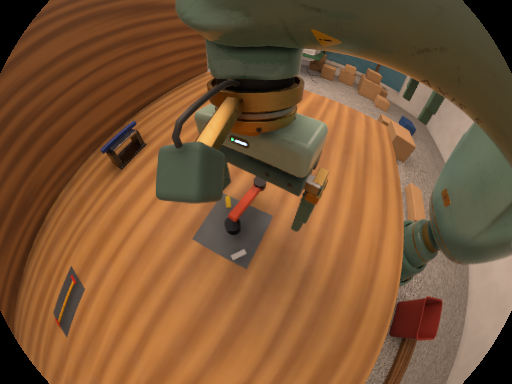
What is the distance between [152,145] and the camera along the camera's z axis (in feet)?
1.148

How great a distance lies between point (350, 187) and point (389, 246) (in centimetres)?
14.5

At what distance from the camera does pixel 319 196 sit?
0.135m

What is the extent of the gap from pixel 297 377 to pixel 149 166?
465 mm

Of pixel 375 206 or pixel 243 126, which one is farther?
pixel 375 206

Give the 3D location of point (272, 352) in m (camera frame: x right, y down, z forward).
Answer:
(0.022, 0.216, 0.155)

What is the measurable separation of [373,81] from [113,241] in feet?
14.173

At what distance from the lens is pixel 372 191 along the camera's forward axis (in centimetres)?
30.8

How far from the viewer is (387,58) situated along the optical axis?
0.101 feet

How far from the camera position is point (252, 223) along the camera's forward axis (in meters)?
0.261

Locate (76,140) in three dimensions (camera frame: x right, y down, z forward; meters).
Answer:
(-0.502, -0.144, 0.266)

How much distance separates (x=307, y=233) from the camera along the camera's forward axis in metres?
0.255

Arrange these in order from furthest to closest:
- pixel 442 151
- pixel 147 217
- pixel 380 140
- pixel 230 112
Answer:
pixel 442 151
pixel 380 140
pixel 147 217
pixel 230 112

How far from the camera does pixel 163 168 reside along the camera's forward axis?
0.062m

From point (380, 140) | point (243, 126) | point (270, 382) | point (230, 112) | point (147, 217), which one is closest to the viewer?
point (230, 112)

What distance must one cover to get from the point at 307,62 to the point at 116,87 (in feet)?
15.835

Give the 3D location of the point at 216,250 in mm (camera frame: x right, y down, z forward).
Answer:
(-58, 86, 234)

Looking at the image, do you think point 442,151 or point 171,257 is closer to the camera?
point 171,257

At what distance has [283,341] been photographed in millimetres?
165

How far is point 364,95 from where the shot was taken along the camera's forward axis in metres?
2.731

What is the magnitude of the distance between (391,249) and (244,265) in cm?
27.4

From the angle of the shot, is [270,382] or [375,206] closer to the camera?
[270,382]

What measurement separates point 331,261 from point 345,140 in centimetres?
31.8
